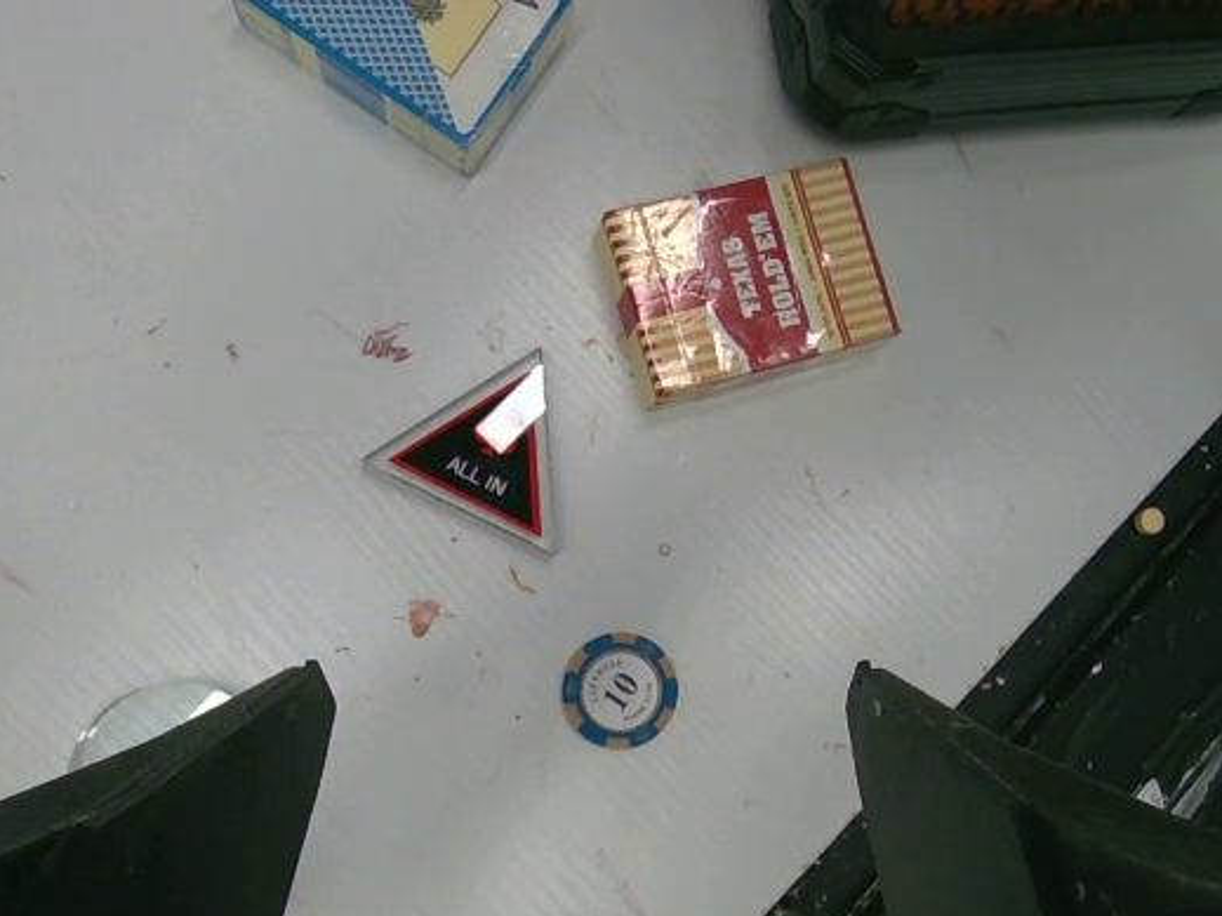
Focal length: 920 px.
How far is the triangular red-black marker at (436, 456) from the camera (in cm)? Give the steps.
True size ≈ 5.9 cm
Edges: (365, 461), (546, 450)
Size in the image = √((546 - 365)² + (461 - 450)²) = 181 px
Depth = focal length · true size / size in the image = 920 · 5.9 / 181 = 30.0 cm
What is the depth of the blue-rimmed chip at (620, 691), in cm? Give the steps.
True size ≈ 3.9 cm
Edges: (620, 634), (620, 747)
Size in the image = 747 - 634 = 113 px
Depth = focal length · true size / size in the image = 920 · 3.9 / 113 = 31.8 cm
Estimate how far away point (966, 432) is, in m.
0.34
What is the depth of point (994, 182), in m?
0.35
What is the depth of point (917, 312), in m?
0.34
